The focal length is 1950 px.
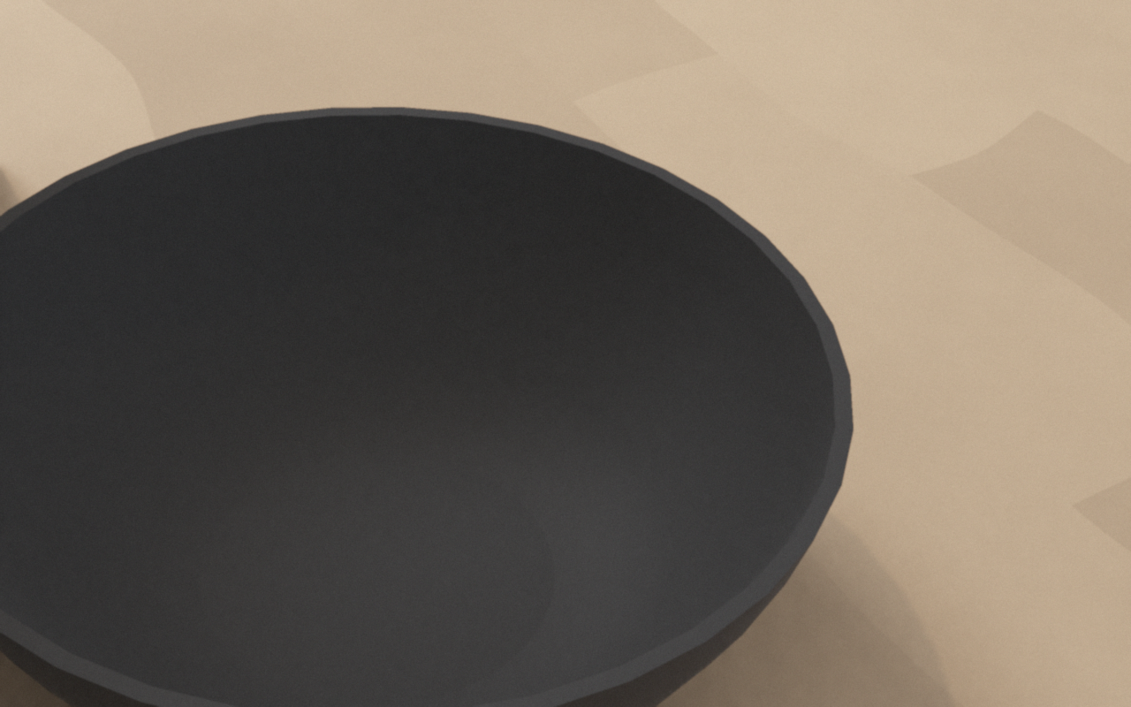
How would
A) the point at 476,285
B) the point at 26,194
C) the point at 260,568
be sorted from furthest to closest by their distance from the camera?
the point at 26,194 > the point at 476,285 > the point at 260,568

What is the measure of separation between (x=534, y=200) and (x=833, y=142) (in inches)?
4.85

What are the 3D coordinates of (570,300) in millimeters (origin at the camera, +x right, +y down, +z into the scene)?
(1, -10, 385)

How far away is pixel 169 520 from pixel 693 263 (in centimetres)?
10.9

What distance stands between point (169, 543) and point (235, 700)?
0.132 ft

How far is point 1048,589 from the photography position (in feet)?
1.20

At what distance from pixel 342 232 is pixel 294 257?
0.035 ft

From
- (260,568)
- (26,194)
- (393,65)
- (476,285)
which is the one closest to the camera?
(260,568)

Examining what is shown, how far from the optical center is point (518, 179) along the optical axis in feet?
1.26

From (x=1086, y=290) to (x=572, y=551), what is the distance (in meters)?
0.15

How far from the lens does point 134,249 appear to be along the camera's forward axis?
37.2 cm

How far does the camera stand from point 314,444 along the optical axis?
0.38 metres

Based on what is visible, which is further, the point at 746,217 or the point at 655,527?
the point at 746,217

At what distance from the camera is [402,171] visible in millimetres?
388

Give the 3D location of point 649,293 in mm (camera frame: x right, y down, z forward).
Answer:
(16, -11, 376)

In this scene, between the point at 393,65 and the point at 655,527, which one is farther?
the point at 393,65

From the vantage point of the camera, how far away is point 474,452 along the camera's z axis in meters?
0.38

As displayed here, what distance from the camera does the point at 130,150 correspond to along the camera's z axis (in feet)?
1.21

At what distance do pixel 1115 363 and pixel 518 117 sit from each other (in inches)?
6.19

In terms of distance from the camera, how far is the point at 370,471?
37.5cm

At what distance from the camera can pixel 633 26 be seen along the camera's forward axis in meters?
0.52

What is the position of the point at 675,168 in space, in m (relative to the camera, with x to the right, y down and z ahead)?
(0.026, -0.045, 0.470)

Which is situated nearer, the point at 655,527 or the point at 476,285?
the point at 655,527
